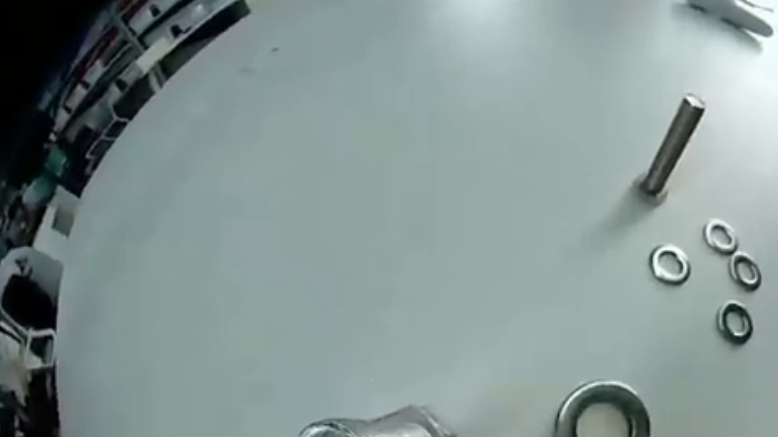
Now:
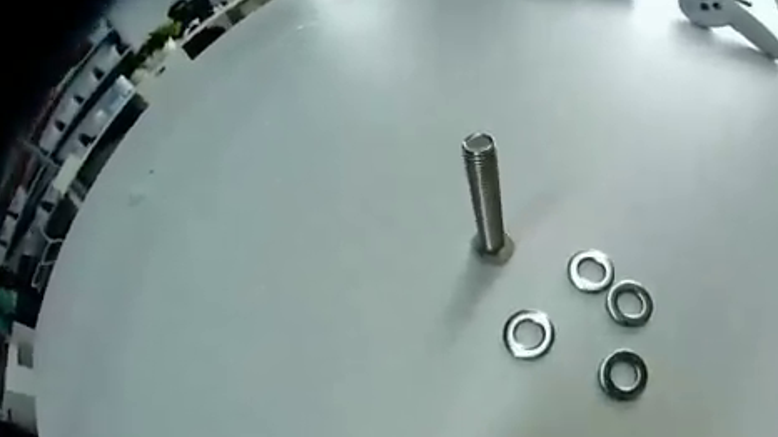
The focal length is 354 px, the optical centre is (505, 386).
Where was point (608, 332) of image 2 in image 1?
[728, 286]
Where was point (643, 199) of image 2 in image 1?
[761, 201]
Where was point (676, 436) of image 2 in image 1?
[765, 388]
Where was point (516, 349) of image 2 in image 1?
[659, 271]
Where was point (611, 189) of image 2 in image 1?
[739, 184]
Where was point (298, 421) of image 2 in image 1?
[425, 276]
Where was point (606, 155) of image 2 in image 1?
[737, 159]
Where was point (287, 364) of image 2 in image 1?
[428, 223]
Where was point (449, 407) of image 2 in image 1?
[593, 301]
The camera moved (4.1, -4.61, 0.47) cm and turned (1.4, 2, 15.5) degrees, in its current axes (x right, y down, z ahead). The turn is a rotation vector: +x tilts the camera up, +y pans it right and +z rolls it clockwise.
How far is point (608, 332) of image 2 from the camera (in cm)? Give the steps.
Same point in image 1: (728, 286)
Lens distortion: too large to triangulate
Depth ≈ 13.4 cm
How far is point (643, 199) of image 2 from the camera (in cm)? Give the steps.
Same point in image 1: (761, 201)
Lens distortion: too large to triangulate
Depth ≈ 14.2 cm
